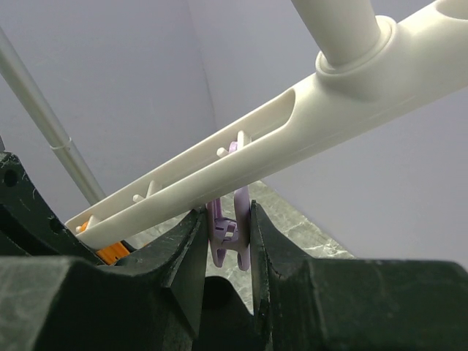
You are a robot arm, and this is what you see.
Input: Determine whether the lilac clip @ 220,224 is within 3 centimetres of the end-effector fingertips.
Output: Yep
